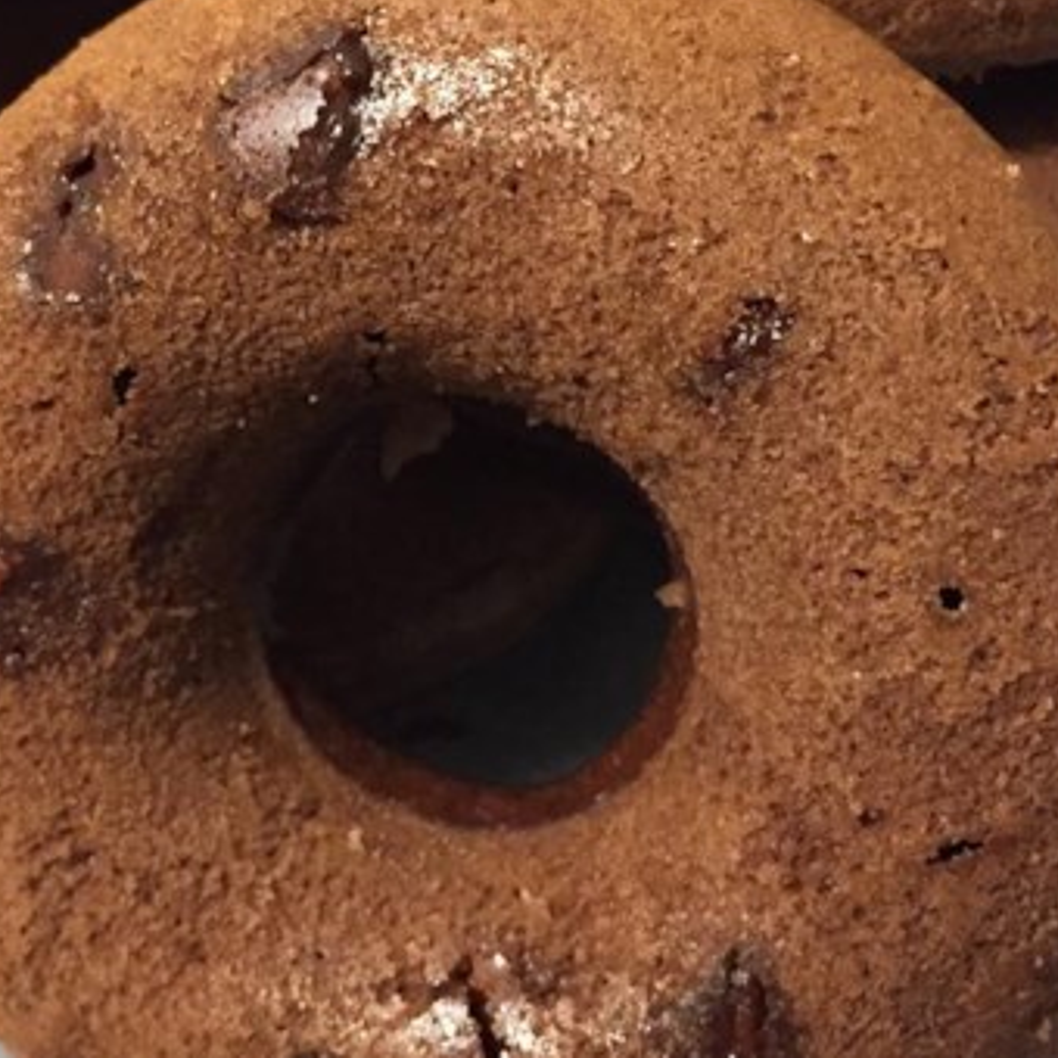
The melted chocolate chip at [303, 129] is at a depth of 21 cm.
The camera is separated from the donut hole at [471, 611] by 24 cm.
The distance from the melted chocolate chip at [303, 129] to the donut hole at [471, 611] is 4 cm.
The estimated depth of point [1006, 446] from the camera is 20 cm.
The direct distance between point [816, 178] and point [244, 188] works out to 3 cm.
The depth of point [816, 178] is 20 cm.
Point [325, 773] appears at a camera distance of 22 cm.
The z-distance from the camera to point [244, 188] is 21 cm.
